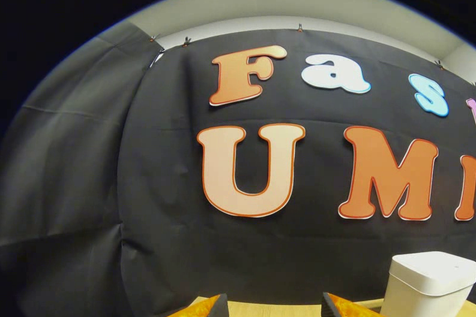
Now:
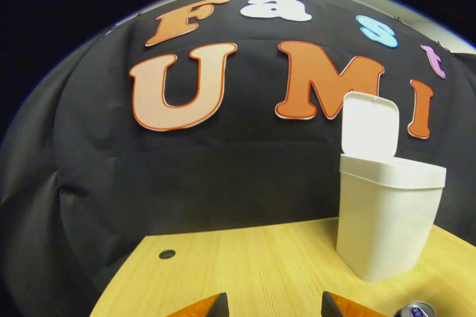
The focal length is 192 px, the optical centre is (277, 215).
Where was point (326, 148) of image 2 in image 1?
[380, 244]
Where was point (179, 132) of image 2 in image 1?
[247, 219]
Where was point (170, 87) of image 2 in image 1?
[240, 168]
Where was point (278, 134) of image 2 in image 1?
[338, 232]
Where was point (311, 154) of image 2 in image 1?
[365, 248]
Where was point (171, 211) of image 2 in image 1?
[230, 284]
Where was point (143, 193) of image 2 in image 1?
[205, 264]
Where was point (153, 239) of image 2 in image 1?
[205, 303]
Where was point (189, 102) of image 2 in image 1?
[259, 191]
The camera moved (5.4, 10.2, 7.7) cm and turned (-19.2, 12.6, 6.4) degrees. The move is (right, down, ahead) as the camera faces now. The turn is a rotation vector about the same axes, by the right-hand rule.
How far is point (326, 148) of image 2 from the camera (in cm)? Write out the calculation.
Same point in image 1: (380, 244)
Lens distortion: too large to triangulate
Estimated depth ≈ 54.1 cm
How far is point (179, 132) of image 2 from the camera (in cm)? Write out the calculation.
Same point in image 1: (247, 219)
Lens distortion: too large to triangulate
Estimated depth ≈ 43.4 cm
